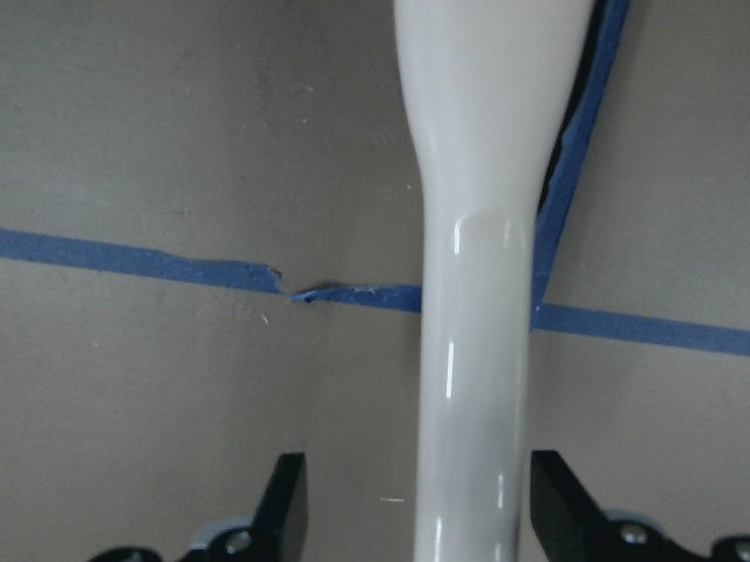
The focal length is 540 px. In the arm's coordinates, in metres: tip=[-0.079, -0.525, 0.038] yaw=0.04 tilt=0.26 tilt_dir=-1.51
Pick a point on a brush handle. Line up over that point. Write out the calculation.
Brush handle: at (488, 64)
Going straight down, the gripper lands at: (418, 481)
Offset right in the picture ≈ 0.011 m
Offset up in the picture ≈ 0.114 m
Picture right, in the arm's axes = (cos(yaw), sin(yaw)) = (cos(0.04), sin(0.04)) = (0.999, 0.040)
Picture up, in the arm's axes = (-sin(yaw), cos(yaw)) = (-0.040, 0.999)
Move = offset right × picture right + offset up × picture up = 0.011 × (0.999, 0.040) + 0.114 × (-0.040, 0.999) = (0.006, 0.114) m
New position = tip + move = (-0.079, -0.525) + (0.006, 0.114) = (-0.073, -0.411) m
Distance to move = √(0.006² + 0.114²) = 0.114 m
Lined up before the move (within 0.02 m)? 0.114 ≥ 0.02, so no
